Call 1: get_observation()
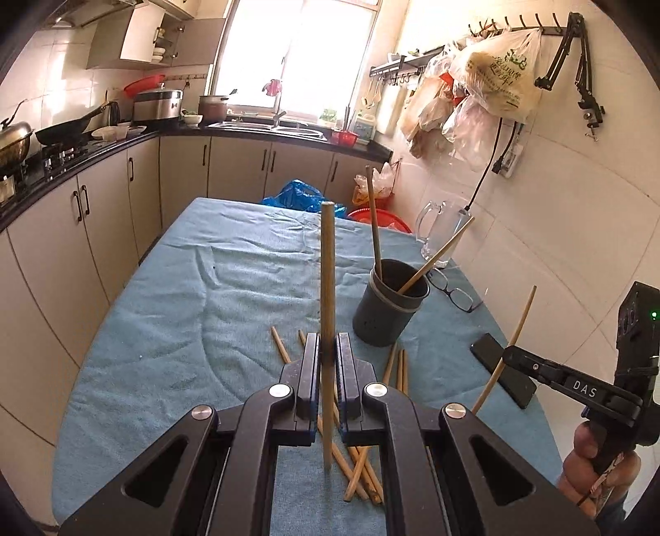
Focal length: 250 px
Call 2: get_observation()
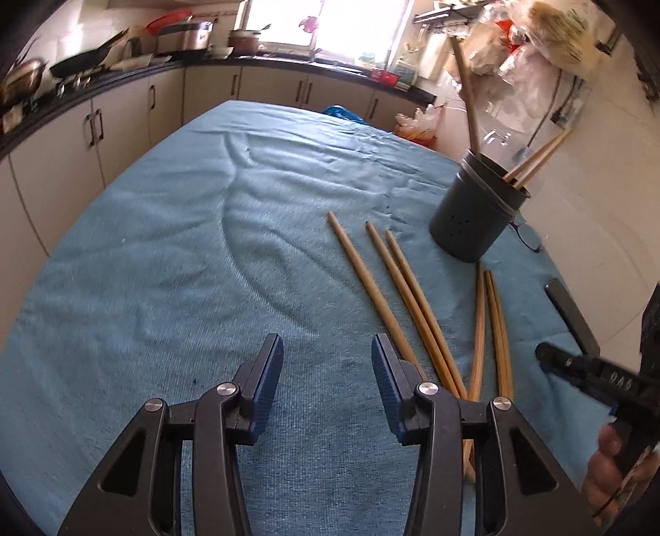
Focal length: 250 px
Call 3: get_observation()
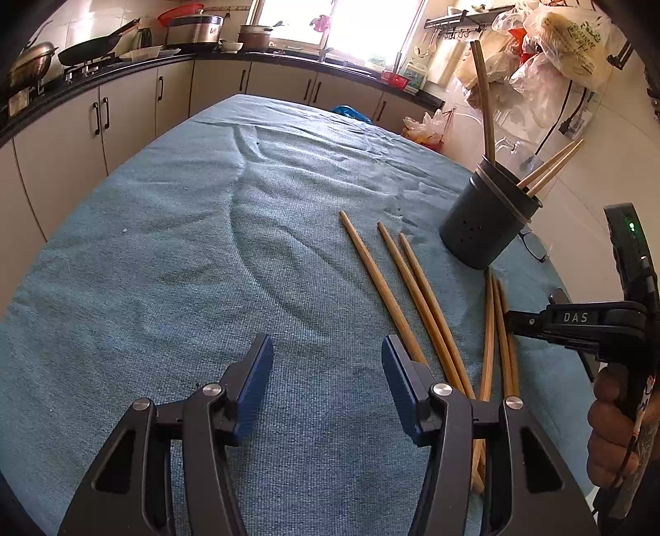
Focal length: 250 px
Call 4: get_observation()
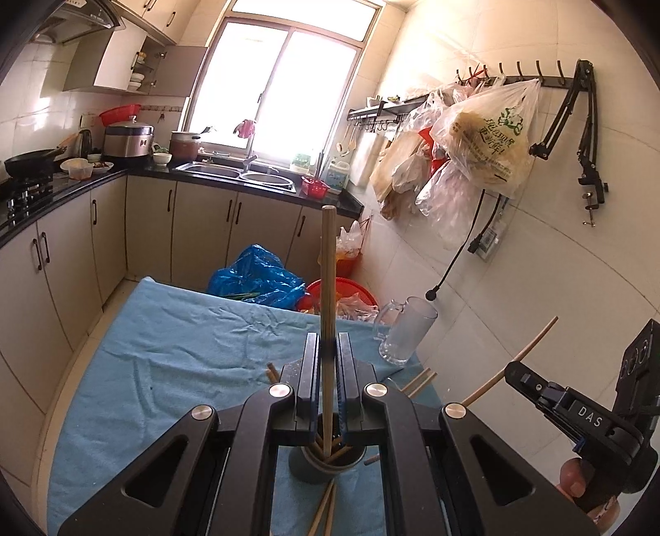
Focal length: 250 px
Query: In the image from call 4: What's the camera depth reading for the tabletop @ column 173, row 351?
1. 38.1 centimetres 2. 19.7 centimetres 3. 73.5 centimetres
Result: 1
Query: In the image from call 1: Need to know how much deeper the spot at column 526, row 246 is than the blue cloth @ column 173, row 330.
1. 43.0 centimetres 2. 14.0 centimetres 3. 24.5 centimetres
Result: 3
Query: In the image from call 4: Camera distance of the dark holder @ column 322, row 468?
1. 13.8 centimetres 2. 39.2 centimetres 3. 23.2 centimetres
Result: 3
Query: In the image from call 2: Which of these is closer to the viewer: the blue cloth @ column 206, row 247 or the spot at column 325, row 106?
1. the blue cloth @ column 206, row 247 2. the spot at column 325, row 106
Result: 1
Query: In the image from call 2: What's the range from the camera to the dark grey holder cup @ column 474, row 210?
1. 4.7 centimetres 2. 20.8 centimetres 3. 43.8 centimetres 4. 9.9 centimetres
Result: 2
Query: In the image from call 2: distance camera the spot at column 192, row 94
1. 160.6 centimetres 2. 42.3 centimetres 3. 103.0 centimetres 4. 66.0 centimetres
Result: 3
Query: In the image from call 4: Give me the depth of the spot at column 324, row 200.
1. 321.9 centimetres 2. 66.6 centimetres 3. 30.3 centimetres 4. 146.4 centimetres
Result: 4
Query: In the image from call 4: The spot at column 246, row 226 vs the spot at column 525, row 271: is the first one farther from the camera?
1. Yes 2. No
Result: 1
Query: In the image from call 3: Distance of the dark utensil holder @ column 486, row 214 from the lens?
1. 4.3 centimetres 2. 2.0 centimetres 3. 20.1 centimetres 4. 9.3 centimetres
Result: 3
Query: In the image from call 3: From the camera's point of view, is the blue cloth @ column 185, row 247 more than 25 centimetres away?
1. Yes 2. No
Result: 2
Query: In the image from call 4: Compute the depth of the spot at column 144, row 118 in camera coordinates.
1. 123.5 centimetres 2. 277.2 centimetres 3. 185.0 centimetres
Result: 1
